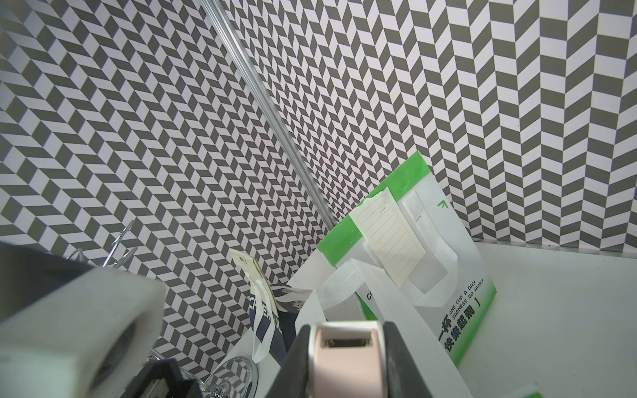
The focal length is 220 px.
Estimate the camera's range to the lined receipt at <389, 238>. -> 300 mm
